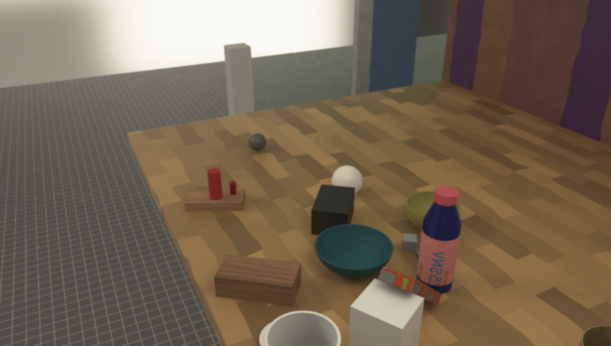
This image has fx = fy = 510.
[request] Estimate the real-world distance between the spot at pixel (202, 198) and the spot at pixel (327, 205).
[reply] approximately 23.4 centimetres
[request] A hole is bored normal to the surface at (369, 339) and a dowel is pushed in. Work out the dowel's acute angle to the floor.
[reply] approximately 0°
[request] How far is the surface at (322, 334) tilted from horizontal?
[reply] approximately 90°
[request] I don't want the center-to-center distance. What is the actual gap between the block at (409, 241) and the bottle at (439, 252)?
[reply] approximately 4.6 centimetres
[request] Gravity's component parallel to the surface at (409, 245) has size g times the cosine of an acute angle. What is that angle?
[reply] approximately 1°
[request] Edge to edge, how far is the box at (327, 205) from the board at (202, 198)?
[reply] approximately 13.3 centimetres
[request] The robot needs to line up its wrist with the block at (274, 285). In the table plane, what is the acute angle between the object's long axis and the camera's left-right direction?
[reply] approximately 11°
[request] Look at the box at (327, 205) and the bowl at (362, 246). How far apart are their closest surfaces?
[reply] approximately 1.2 centimetres
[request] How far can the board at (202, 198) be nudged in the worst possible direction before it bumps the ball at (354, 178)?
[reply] approximately 16.1 centimetres
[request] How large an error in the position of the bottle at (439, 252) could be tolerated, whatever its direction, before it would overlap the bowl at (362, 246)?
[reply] approximately 3.7 centimetres
